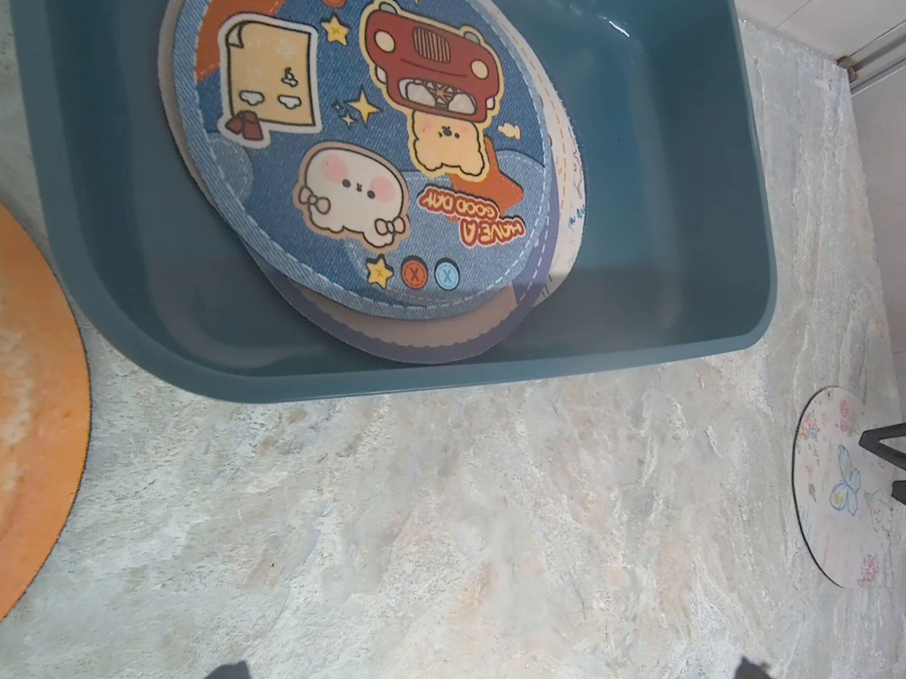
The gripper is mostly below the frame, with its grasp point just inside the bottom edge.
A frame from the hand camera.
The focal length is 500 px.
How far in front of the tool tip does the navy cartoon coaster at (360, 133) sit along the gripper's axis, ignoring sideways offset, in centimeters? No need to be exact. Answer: 19 cm forward.
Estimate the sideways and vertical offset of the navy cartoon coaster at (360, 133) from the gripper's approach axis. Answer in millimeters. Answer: It's 63 mm to the left and 80 mm up.
